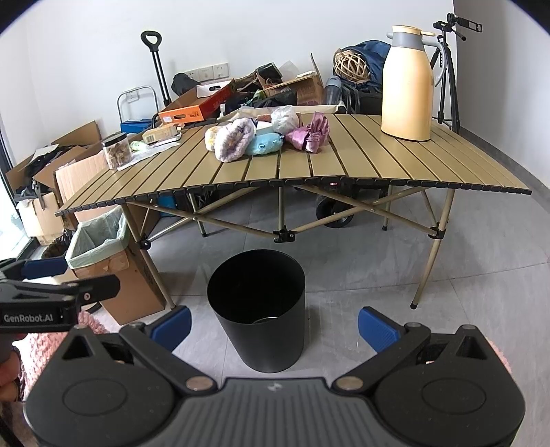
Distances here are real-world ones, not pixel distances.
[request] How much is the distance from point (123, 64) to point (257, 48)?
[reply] about 85.0 centimeters
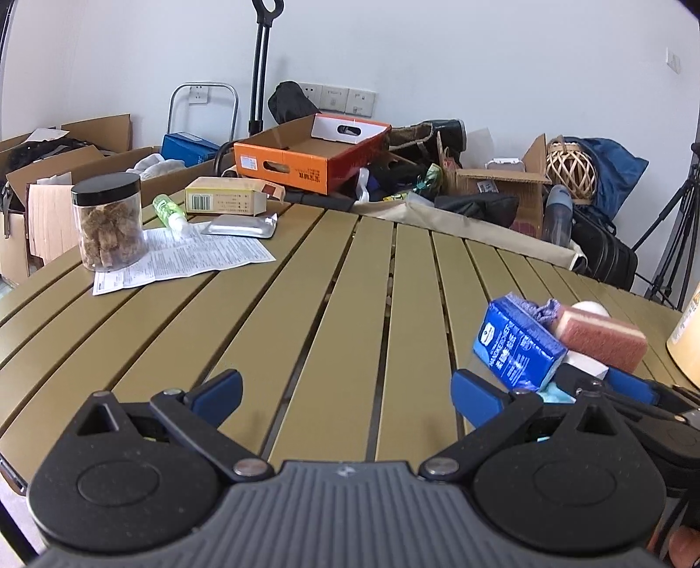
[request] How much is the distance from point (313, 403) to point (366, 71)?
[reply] about 103.1 centimeters
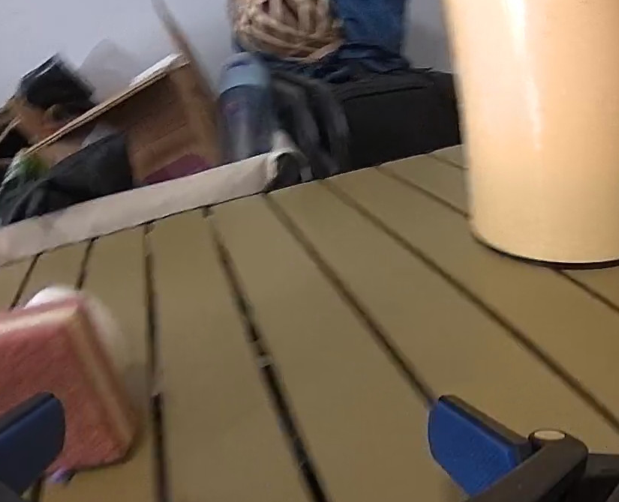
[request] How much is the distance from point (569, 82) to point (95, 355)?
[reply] about 26.9 centimeters
